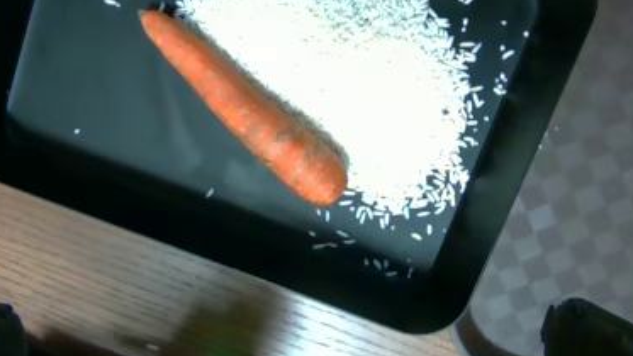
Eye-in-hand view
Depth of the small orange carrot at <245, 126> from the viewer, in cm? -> Maybe 27.1 cm.
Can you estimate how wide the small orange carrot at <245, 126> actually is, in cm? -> Something like 2.5 cm.
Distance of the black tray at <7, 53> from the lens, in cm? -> 29.1 cm or so.
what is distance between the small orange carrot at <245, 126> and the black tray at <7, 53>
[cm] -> The distance is about 13.5 cm.
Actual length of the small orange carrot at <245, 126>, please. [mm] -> Somewhere around 134 mm.
